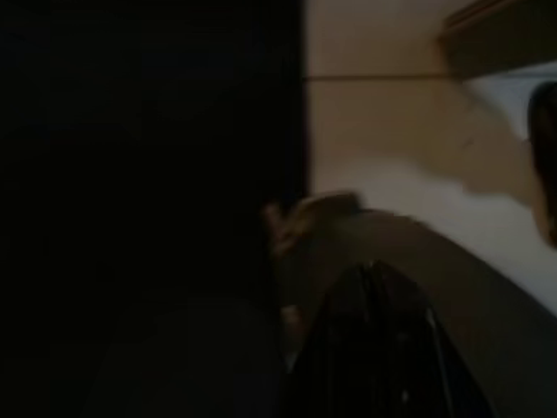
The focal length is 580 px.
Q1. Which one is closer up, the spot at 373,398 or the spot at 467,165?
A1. The spot at 373,398

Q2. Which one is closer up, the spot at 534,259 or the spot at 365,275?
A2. The spot at 365,275

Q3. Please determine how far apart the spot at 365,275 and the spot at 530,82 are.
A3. 22.3 inches

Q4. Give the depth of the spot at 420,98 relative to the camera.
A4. 23.1 inches

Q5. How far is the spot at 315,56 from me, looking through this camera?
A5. 22.5 inches

